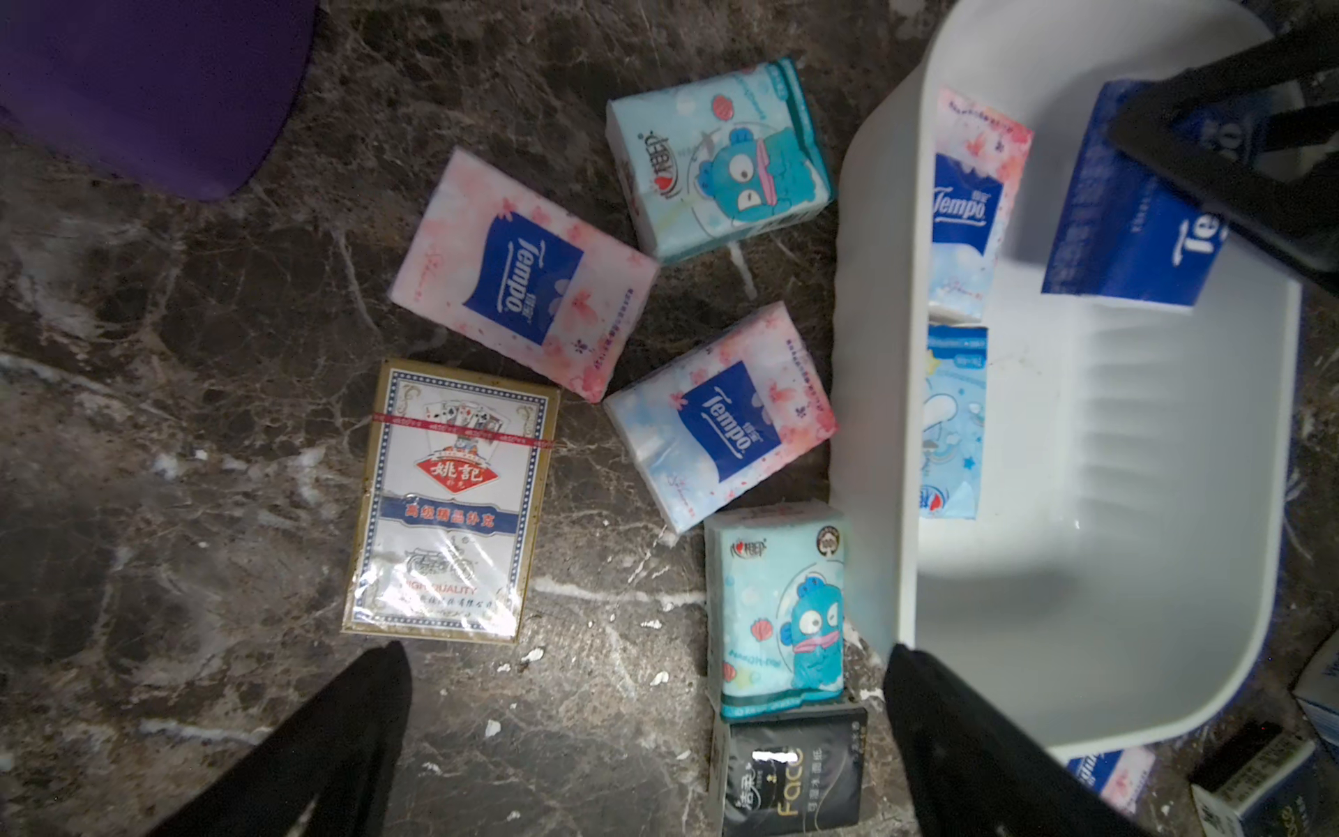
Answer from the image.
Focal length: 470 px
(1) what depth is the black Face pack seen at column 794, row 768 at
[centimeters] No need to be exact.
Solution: It's roughly 19 cm from the lens.
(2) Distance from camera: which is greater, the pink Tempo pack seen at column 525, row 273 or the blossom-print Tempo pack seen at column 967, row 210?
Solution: The blossom-print Tempo pack.
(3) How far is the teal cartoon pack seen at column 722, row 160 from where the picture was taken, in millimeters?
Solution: Approximately 164 mm.
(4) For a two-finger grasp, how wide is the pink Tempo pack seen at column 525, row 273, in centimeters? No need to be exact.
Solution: It measures about 5 cm.
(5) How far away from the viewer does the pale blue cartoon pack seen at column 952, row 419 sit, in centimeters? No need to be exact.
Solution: I'd estimate 18 cm.
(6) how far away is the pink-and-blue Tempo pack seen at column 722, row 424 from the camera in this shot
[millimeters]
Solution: Approximately 168 mm.
